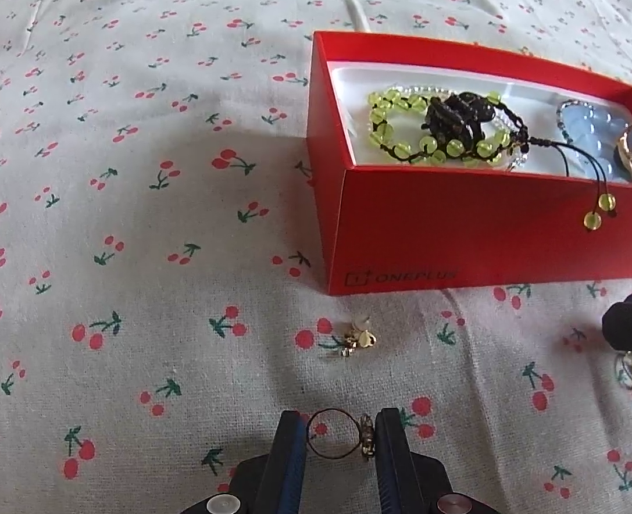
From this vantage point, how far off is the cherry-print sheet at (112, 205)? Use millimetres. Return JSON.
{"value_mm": 166}

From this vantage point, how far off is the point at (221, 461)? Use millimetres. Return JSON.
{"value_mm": 112}

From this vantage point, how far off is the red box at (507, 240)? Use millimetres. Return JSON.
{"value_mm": 132}

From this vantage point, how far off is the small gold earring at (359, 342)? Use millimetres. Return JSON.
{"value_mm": 137}

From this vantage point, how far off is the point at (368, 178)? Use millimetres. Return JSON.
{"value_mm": 108}

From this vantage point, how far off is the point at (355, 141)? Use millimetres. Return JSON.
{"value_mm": 137}

